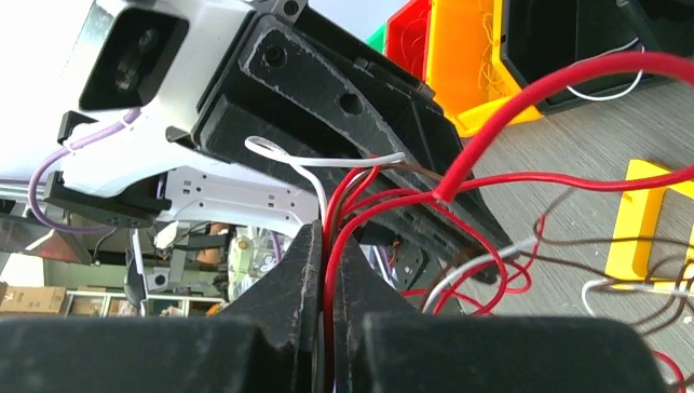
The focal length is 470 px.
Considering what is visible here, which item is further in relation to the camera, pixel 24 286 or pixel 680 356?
pixel 24 286

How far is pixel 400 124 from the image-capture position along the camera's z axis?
0.197 meters

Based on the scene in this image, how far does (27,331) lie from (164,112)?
0.550 ft

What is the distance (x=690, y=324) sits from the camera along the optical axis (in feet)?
1.015

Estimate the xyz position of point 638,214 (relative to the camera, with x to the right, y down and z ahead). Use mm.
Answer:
(207, 12, 334)

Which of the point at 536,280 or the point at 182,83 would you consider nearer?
the point at 182,83

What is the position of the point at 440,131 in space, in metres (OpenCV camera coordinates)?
(0.041, -0.029, 0.207)

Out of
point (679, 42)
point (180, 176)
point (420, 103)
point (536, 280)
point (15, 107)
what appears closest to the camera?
point (420, 103)

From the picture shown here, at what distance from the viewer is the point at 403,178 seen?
17.7 centimetres

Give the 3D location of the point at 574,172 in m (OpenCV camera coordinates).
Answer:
(0.200, -0.022, 0.412)

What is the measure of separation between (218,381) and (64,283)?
4230mm

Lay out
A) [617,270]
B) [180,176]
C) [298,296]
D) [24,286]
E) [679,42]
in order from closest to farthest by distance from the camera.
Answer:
[298,296]
[679,42]
[617,270]
[180,176]
[24,286]

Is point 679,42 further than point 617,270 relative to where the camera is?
No

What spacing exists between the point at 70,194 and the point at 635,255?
0.490 metres

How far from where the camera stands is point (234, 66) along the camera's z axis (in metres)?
0.174

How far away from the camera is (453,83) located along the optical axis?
1.682 feet

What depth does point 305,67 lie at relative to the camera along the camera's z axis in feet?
0.553

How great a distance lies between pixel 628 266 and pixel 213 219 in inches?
16.84

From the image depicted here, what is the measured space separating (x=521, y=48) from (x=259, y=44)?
30.2 cm

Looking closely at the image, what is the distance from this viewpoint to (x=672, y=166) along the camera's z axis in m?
0.331

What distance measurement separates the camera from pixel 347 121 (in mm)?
174

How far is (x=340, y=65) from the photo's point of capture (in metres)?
0.178

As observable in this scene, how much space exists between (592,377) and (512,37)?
0.408 metres
